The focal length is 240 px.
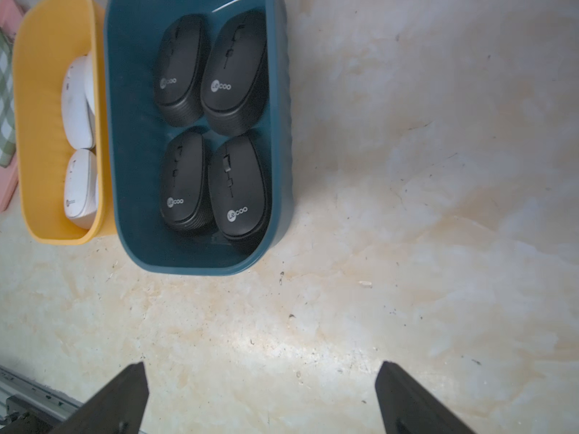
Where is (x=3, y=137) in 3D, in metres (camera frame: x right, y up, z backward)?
(-0.464, 0.120, -0.351)

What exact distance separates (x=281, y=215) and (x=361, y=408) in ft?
0.54

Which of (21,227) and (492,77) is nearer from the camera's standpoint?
(492,77)

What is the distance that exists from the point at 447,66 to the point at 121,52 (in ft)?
0.89

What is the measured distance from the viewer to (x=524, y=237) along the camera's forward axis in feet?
0.55

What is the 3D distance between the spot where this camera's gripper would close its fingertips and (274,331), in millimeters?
139

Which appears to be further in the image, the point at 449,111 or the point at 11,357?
the point at 11,357

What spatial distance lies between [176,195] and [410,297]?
21.0 centimetres

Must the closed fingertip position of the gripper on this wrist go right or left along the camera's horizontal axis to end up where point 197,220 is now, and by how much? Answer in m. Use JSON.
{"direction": "left", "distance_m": 0.077}

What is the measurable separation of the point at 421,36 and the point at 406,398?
0.678ft

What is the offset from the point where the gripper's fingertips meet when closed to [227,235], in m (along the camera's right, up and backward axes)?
(-0.043, 0.040, -0.109)

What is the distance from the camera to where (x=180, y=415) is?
264 mm

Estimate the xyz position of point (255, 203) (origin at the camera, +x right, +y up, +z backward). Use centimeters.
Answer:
(-2.8, 1.0, -19.4)

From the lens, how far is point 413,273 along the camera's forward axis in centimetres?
18.7

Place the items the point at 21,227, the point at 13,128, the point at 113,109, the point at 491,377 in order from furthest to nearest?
1. the point at 21,227
2. the point at 13,128
3. the point at 113,109
4. the point at 491,377

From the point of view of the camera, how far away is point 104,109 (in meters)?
0.21

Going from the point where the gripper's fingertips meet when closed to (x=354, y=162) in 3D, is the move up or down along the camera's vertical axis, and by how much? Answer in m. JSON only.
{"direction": "up", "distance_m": 0.094}

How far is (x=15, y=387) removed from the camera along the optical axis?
38.3cm

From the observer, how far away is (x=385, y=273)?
19.3cm

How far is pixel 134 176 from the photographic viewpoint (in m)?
0.22

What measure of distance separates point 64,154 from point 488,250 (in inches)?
17.76

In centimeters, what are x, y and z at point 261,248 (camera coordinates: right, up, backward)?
(-1.9, -1.9, -15.5)

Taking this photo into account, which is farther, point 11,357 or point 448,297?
point 11,357

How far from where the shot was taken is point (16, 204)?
0.38m

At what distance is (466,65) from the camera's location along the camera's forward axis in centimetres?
17.7

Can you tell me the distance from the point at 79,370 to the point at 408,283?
1.522 ft

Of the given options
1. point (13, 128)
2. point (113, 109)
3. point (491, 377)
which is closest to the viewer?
point (491, 377)
